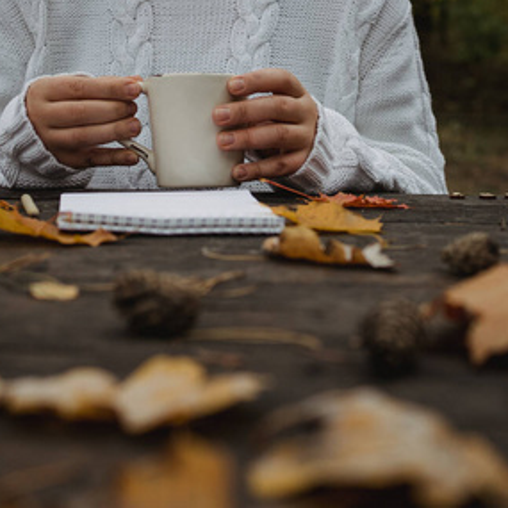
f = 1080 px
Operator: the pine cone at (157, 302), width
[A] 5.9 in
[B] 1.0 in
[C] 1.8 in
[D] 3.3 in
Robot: [C]
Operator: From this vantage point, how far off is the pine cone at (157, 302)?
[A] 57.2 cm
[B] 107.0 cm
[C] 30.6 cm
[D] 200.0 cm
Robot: [A]
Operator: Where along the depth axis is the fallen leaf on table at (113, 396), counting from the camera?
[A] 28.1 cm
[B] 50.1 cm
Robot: [B]
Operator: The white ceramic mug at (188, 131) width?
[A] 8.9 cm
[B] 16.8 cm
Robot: [A]
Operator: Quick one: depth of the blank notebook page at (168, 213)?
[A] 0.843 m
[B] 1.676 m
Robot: [A]
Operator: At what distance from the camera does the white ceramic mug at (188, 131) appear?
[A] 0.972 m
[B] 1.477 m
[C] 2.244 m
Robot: [A]
